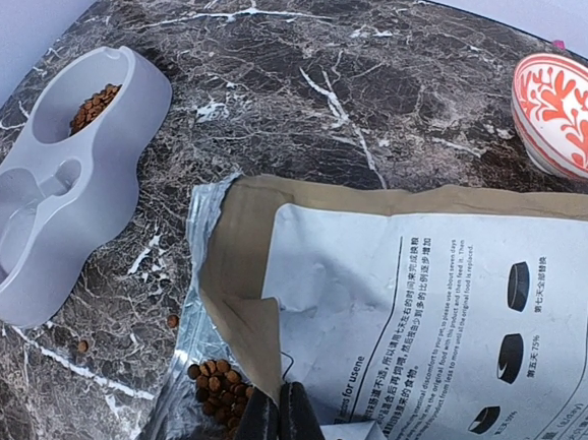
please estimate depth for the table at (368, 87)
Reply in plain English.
289 mm.
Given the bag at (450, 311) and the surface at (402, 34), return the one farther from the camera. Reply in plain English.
The surface at (402, 34) is deeper.
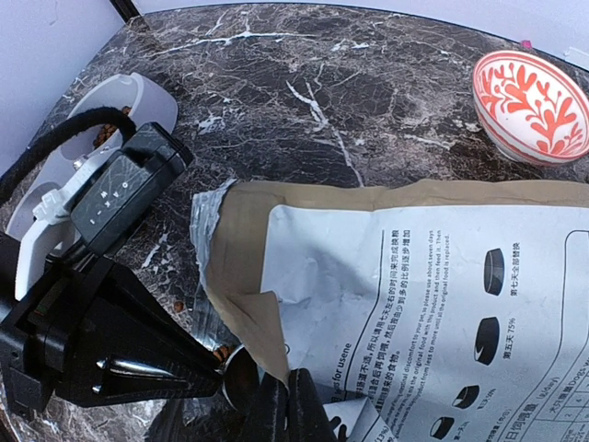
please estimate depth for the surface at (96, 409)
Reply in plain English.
222 mm.
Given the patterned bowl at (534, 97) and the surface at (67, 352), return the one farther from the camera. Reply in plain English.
The patterned bowl at (534, 97) is deeper.
